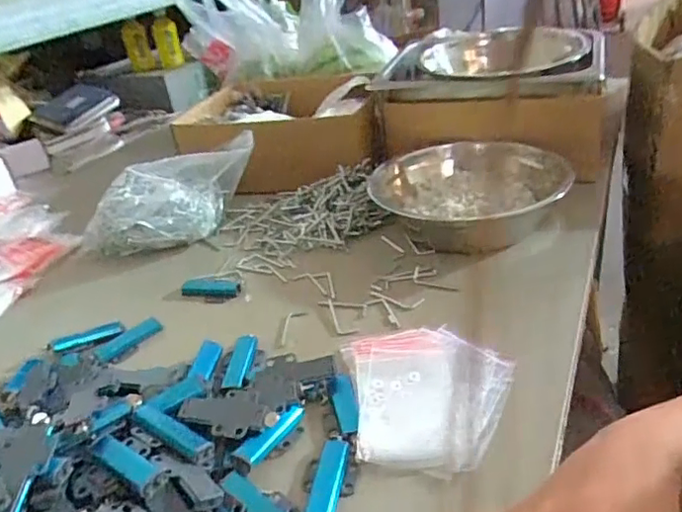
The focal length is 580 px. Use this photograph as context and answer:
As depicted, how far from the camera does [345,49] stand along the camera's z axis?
1114mm

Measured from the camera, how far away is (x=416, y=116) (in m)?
0.87

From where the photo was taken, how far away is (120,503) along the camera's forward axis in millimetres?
416

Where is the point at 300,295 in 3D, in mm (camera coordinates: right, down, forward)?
(-47, 46, 686)

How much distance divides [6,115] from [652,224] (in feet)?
4.34

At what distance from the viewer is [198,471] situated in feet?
1.47

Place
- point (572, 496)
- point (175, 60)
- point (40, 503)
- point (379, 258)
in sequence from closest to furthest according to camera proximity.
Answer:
point (572, 496), point (40, 503), point (379, 258), point (175, 60)

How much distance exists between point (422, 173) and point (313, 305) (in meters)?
0.29

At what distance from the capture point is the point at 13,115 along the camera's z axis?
1.33 meters

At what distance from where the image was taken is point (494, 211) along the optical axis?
30.39 inches

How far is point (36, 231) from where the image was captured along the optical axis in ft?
2.92

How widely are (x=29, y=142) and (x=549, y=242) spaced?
1109mm

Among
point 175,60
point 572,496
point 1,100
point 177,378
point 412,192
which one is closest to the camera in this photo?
point 572,496

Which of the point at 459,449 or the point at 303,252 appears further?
the point at 303,252

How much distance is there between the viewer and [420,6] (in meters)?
2.06

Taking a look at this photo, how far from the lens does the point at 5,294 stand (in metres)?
0.77

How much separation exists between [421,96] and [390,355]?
442mm

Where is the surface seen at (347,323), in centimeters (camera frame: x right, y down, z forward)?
(0.7, 7.3, 62.6)

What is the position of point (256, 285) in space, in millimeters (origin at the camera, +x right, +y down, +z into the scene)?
(-104, 36, 714)

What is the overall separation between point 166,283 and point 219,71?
71.7cm

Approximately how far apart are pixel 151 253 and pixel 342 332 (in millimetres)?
353

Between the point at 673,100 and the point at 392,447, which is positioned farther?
the point at 673,100
